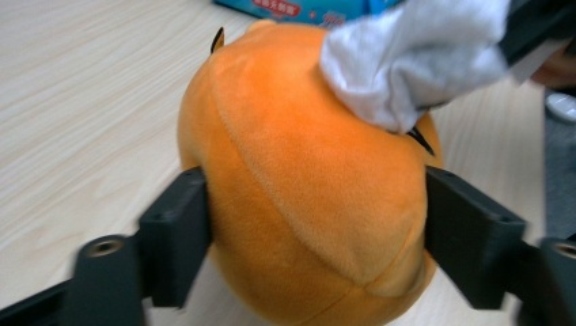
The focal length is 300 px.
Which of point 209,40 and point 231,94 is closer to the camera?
point 231,94

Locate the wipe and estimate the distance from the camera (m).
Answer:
[415,60], 0.070 m

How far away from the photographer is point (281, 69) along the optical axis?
7.8cm

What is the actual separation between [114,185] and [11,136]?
0.09 metres

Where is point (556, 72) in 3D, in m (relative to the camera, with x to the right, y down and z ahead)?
(0.129, -0.044, 0.140)

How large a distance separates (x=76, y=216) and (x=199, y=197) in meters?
0.14

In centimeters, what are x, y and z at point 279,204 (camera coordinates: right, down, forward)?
(-0.2, 1.0, 6.9)

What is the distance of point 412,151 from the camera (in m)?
0.08

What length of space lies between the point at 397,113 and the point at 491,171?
0.17 m

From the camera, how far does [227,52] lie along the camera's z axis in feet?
0.29

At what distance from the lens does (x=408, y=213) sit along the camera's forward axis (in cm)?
7.3

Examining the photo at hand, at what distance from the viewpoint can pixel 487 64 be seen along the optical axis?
0.211 ft

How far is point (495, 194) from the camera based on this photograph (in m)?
0.20

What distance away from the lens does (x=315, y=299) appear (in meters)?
0.07

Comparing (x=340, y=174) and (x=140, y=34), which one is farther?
(x=140, y=34)

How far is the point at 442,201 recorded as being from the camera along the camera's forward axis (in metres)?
0.08

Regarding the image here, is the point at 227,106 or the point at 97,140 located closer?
the point at 227,106
